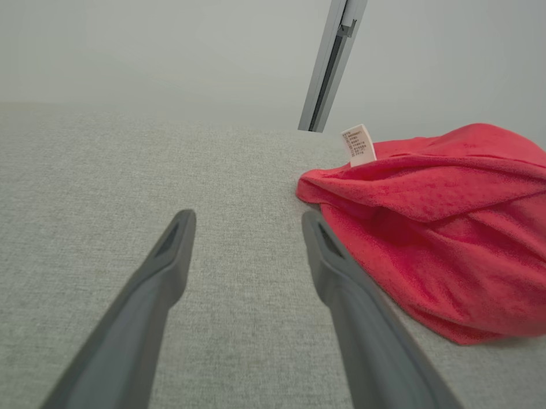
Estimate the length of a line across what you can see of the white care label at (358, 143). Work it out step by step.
Physical size ≈ 2.9 cm
Edges: (353, 127), (364, 163)
Size in pixels = √((364 - 353)² + (163 - 127)²) = 38 px
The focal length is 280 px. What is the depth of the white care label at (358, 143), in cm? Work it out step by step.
Depth = focal length · physical size / size in pixels = 280 · 2.9 / 38 = 21.4 cm
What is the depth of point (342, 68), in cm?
65.2
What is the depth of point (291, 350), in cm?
15.1
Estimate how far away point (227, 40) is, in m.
0.592
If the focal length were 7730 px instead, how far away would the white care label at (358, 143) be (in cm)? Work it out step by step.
Depth = focal length · physical size / size in pixels = 7730 · 2.9 / 38 = 589.9 cm
